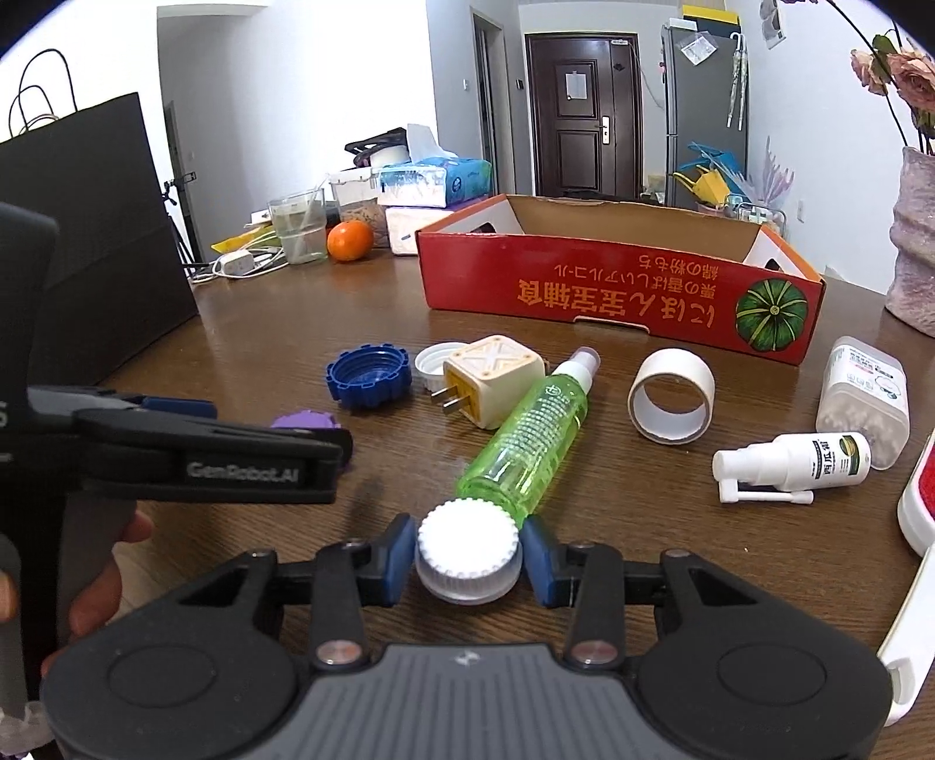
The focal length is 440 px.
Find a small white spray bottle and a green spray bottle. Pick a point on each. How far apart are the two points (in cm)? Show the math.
Small white spray bottle: at (800, 463), depth ≈ 15.8 cm
Green spray bottle: at (514, 468), depth ≈ 17.1 cm
Gap across the image ≈ 13.5 cm
Depth gap = 17.1 - 15.8 = 1.3 cm
Total distance = √(gap across the image² + depth gap²) = √(13.5² + 1.3²) = 13.6 cm
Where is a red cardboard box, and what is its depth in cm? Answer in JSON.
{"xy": [683, 275], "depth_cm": 26.7}
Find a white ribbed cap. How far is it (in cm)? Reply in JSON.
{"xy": [468, 558], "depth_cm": 12.8}
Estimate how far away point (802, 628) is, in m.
0.050
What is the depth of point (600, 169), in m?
3.832
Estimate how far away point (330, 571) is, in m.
0.081
